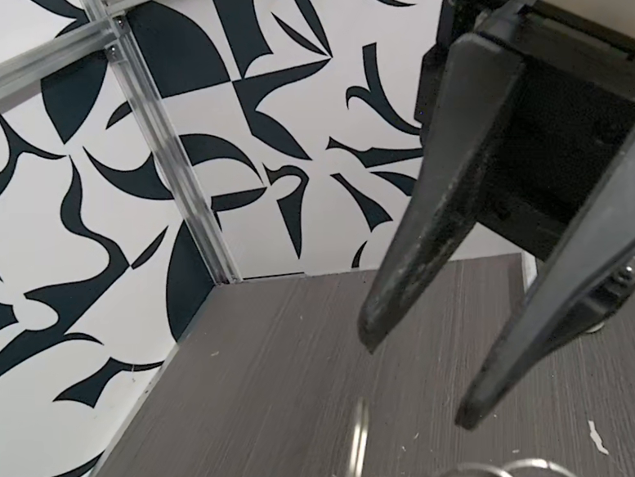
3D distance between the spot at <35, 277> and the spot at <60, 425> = 17.0 cm
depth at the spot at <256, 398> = 68.8 cm
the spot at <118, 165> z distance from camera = 82.5 cm
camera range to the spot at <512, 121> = 16.4 cm
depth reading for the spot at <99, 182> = 78.6 cm
